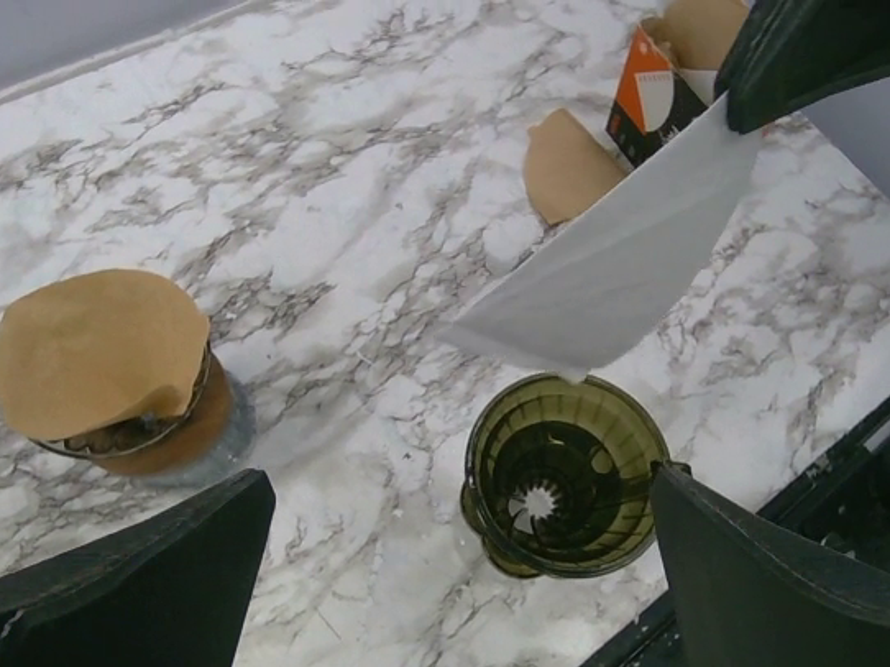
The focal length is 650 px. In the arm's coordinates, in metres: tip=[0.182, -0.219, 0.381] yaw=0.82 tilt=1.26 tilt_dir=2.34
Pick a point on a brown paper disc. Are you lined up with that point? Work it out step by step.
Brown paper disc: pixel (110, 370)
Where the gripper would land if lowered vertically: (419, 609)
Gap right in the picture ≈ -0.181 m
Gap up in the picture ≈ 0.113 m
Picture right, in the arm's axes = (cos(yaw), sin(yaw)) = (cos(0.82), sin(0.82)) = (0.682, 0.731)
Picture up, in the arm's axes = (-sin(yaw), cos(yaw)) = (-0.731, 0.682)
Move = gap right × picture right + gap up × picture up = -0.181 × (0.682, 0.731) + 0.113 × (-0.731, 0.682) = (-0.206, -0.055) m
New position = tip + move = (0.182, -0.219) + (-0.206, -0.055) = (-0.024, -0.274) m
Distance to move = √((-0.206)² + (-0.055)²) = 0.213 m
Lined up (within 0.02 m)? 0.213 ≥ 0.02, so no
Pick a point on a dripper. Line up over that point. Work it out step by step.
Dripper: pixel (567, 473)
Where the gripper would land if lowered vertically: (419, 609)
Gap right in the picture ≈ 0.082 m
Gap up in the picture ≈ 0.067 m
Picture right, in the arm's axes = (cos(yaw), sin(yaw)) = (cos(0.82), sin(0.82)) = (0.682, 0.731)
Picture up, in the arm's axes = (-sin(yaw), cos(yaw)) = (-0.731, 0.682)
Move = gap right × picture right + gap up × picture up = 0.082 × (0.682, 0.731) + 0.067 × (-0.731, 0.682) = (0.007, 0.106) m
New position = tip + move = (0.182, -0.219) + (0.007, 0.106) = (0.189, -0.113) m
Distance to move = √(0.007² + 0.106²) = 0.106 m
Lined up before the move (within 0.02 m)? 0.106 ≥ 0.02, so no
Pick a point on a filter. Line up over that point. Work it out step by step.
Filter: pixel (618, 265)
Where the gripper would land if lowered vertically: (419, 609)
Gap right in the picture ≈ 0.052 m
Gap up in the picture ≈ 0.080 m
Picture right, in the arm's axes = (cos(yaw), sin(yaw)) = (cos(0.82), sin(0.82)) = (0.682, 0.731)
Picture up, in the arm's axes = (-sin(yaw), cos(yaw)) = (-0.731, 0.682)
Move = gap right × picture right + gap up × picture up = 0.052 × (0.682, 0.731) + 0.080 × (-0.731, 0.682) = (-0.023, 0.093) m
New position = tip + move = (0.182, -0.219) + (-0.023, 0.093) = (0.159, -0.126) m
Distance to move = √((-0.023)² + 0.093²) = 0.096 m
Lined up before the move (within 0.02 m)? 0.096 ≥ 0.02, so no
